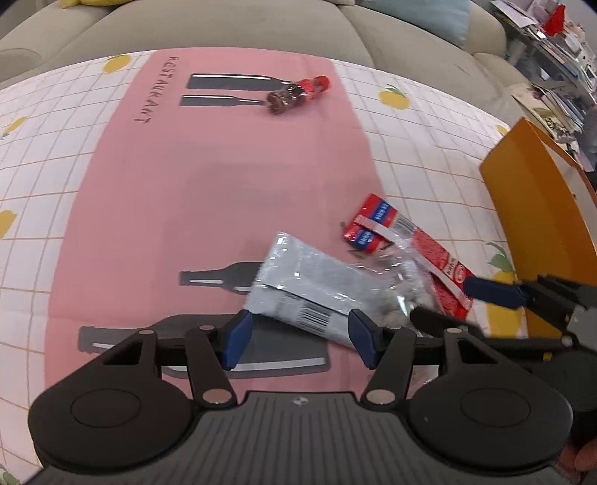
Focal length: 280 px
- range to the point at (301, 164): 25.3 cm
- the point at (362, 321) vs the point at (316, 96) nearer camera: The point at (362, 321)
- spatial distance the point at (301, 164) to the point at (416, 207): 12.4 cm
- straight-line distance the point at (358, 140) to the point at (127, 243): 25.3 cm
